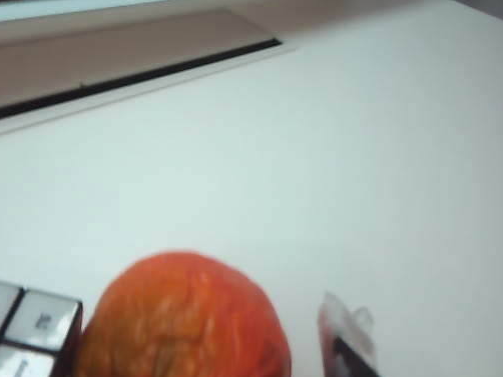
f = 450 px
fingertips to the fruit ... 0.037 metres.
